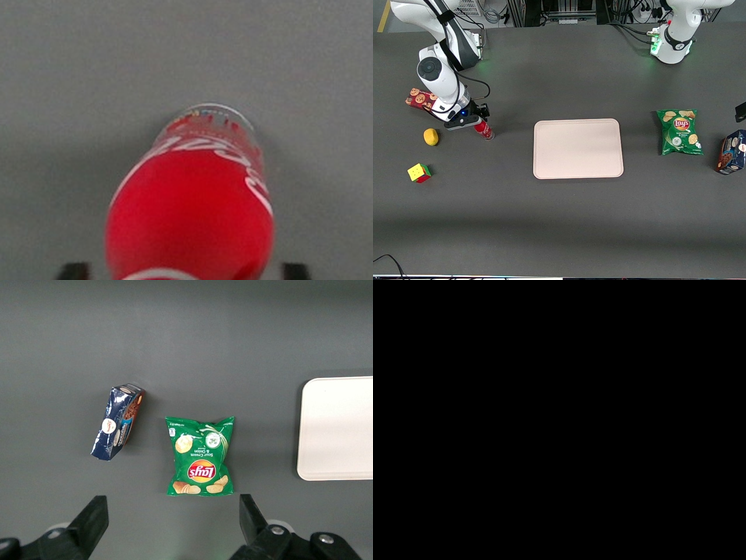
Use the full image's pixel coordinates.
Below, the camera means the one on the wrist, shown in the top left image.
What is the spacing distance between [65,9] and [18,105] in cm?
5.5

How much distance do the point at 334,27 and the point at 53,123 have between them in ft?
0.49

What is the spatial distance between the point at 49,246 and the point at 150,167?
149mm

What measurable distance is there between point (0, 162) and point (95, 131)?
0.05 m

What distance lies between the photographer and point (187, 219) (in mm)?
137

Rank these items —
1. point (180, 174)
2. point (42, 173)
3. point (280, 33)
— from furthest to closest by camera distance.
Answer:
point (42, 173) → point (280, 33) → point (180, 174)

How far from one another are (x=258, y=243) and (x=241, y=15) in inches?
5.67

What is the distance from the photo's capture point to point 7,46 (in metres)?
0.27

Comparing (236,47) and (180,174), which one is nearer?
(180,174)

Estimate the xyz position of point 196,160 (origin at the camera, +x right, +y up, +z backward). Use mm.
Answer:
(3, -6, -160)

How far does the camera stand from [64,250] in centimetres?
29.0

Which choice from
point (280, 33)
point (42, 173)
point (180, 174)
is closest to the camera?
point (180, 174)

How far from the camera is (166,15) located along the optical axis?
26.2cm

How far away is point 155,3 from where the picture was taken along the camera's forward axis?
26.2 cm

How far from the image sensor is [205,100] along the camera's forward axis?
0.27 metres

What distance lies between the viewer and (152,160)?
0.17m

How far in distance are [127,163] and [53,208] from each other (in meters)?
0.05

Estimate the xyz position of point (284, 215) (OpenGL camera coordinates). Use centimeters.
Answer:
(5.1, -3.8, -27.8)

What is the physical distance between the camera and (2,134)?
0.28m

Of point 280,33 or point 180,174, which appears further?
point 280,33

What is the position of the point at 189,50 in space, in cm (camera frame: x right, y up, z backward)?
(0.2, 4.4, -26.5)

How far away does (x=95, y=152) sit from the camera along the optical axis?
278 millimetres

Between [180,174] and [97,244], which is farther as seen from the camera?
[97,244]
